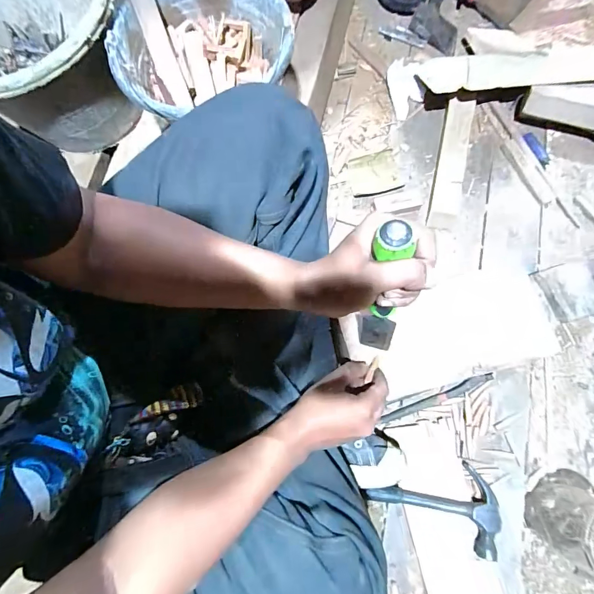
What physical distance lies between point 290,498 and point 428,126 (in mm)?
763

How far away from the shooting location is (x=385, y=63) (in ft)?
2.788

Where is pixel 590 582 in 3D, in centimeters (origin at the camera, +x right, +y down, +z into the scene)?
(46.1, 44.8, 58.0)

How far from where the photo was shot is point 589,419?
0.642 metres

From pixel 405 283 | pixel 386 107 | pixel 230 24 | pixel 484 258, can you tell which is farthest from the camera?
pixel 386 107

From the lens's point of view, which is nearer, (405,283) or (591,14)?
(405,283)

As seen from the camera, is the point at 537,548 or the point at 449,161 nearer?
the point at 537,548

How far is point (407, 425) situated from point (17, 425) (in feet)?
1.825

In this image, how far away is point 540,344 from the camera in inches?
20.63

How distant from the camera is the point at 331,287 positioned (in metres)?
0.295

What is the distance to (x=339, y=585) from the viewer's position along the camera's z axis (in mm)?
361

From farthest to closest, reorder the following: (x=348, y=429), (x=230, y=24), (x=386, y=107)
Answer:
(x=386, y=107) > (x=230, y=24) > (x=348, y=429)

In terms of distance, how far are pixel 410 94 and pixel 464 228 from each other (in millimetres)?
321

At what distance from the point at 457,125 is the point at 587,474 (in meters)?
0.680

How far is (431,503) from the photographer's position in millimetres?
588

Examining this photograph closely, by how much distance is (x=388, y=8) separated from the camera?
87.9 centimetres

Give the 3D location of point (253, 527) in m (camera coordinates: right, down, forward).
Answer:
(-0.046, 0.241, 0.385)

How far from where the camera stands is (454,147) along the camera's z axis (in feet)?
2.430

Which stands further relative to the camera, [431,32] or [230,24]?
[431,32]

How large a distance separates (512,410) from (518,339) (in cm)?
17.9

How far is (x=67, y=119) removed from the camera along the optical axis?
0.561 m

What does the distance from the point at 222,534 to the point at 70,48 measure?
0.589 meters

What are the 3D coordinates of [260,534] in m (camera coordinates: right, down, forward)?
(-0.037, 0.245, 0.381)
